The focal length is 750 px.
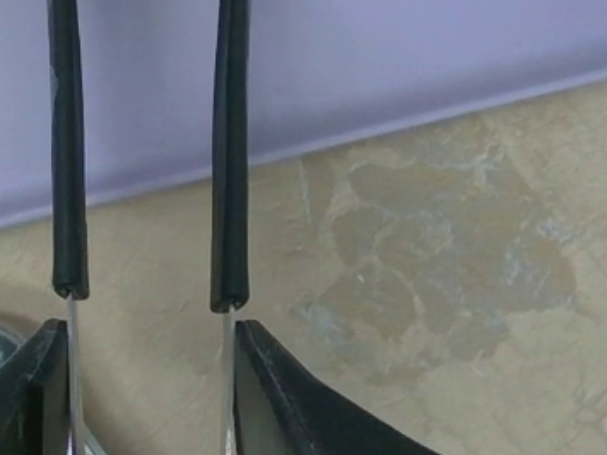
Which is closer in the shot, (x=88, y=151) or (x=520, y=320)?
(x=88, y=151)

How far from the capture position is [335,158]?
22.1 cm

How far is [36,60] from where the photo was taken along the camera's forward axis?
0.618ft

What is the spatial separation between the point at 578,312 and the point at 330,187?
0.302ft

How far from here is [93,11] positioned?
19.2cm

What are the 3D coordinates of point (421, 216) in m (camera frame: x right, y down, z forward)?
(0.033, -0.003, 0.231)

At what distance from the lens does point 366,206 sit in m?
0.226

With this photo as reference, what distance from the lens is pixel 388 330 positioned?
233mm

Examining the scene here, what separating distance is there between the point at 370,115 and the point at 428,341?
7.2cm

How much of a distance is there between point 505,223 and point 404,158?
0.127ft

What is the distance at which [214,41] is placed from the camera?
20.2 cm

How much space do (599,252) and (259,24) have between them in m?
0.129

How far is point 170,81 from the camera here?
200 millimetres

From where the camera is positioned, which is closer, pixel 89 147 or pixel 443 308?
pixel 89 147

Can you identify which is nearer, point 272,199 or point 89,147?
point 89,147

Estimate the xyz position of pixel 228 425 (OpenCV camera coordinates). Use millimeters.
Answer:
(-23, 59, 219)

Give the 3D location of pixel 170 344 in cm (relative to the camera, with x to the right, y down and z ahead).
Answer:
(-3.9, 3.4, 21.2)

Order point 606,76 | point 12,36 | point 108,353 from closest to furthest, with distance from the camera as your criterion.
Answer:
point 12,36 < point 108,353 < point 606,76

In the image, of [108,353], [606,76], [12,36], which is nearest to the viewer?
[12,36]

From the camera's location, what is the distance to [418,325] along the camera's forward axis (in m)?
0.236

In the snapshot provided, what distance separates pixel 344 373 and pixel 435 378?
3.0 centimetres

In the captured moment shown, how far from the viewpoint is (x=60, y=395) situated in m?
0.113

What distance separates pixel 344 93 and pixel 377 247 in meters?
0.046
